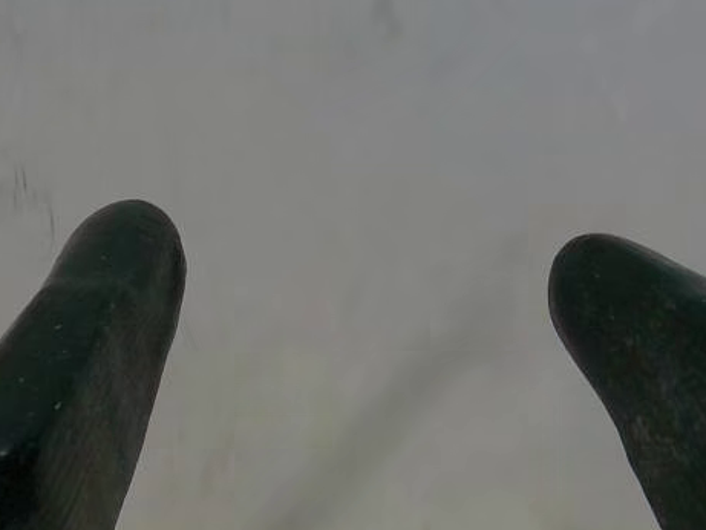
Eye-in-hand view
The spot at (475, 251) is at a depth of 28.7cm.
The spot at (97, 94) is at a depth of 20.7cm.
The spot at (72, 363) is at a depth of 6.3cm.
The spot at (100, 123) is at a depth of 21.4cm.
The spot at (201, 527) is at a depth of 39.3cm.
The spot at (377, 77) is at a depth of 22.2cm.
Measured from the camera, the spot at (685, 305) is 7.7cm away.
